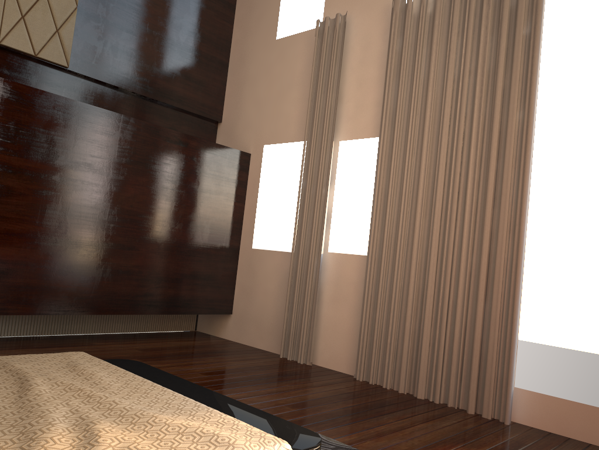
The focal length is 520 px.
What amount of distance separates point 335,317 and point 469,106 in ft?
7.02

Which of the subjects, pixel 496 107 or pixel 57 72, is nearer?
pixel 496 107

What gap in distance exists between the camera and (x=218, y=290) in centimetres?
552

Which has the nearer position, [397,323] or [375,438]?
[375,438]

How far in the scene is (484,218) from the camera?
3.78 m

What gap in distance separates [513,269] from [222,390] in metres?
2.19

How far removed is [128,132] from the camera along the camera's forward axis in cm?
469

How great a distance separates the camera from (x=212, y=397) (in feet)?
7.20

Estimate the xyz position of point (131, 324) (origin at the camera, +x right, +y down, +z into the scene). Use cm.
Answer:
(-175, 104, 543)

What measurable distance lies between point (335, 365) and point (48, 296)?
2.50 metres

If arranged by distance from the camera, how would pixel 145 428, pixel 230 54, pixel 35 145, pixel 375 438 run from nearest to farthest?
pixel 145 428, pixel 375 438, pixel 35 145, pixel 230 54

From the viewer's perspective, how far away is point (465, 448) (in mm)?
2912

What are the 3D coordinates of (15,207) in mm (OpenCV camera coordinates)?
(-2199, -138, 4017)

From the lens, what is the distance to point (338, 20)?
501 cm

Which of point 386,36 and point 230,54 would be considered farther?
point 230,54

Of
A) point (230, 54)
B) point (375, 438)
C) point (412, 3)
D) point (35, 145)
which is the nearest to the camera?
point (375, 438)

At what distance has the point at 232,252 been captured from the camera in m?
5.64

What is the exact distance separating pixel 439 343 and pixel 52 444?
3107 mm

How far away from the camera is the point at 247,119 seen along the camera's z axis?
590cm

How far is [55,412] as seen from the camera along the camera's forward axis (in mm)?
1605

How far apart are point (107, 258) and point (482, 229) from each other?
124 inches

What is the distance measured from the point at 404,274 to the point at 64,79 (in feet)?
11.9

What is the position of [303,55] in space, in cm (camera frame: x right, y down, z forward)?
(5, -177, 542)
